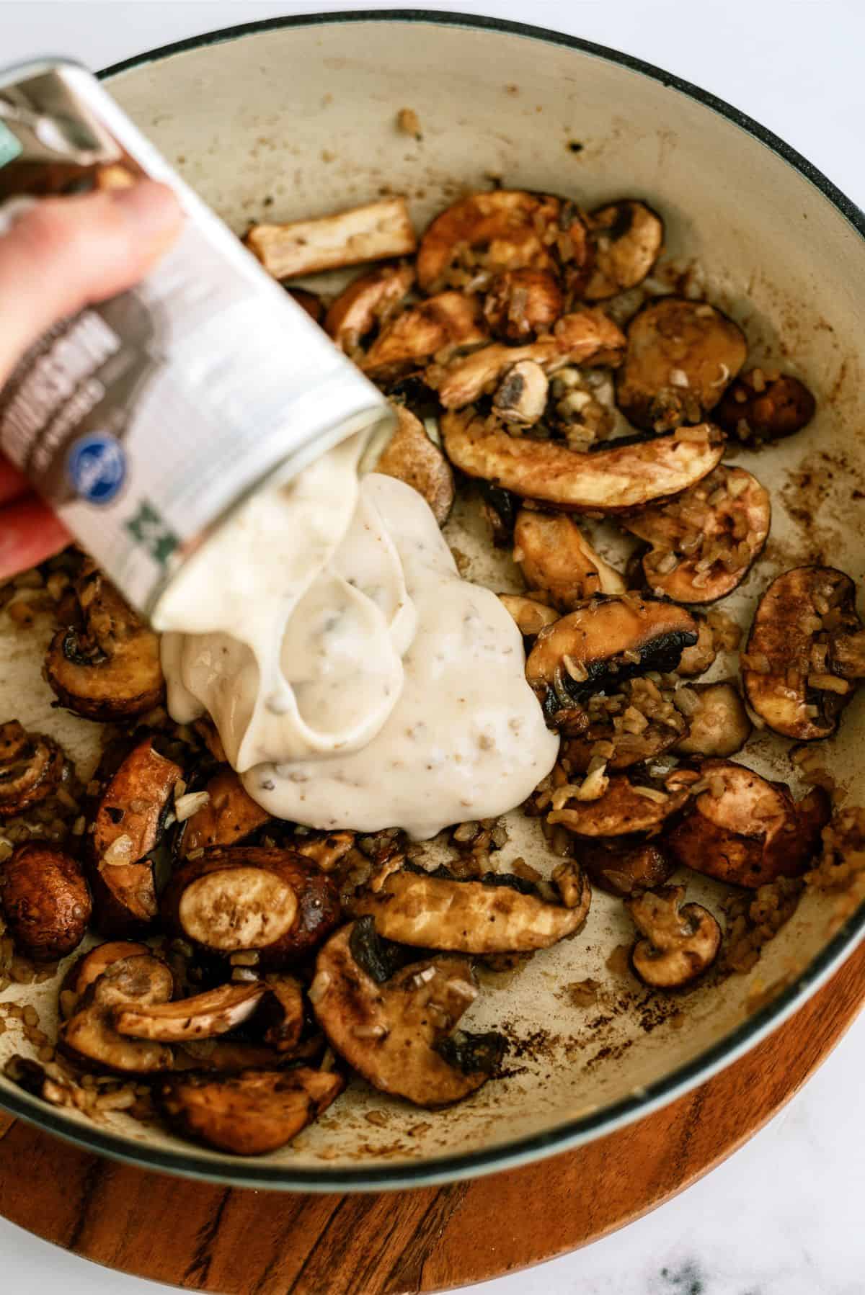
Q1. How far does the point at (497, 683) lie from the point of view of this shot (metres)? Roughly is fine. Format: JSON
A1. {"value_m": 0.43}

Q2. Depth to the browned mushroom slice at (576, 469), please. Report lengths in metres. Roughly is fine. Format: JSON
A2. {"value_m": 0.44}

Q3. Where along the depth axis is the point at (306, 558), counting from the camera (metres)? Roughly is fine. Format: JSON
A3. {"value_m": 0.38}

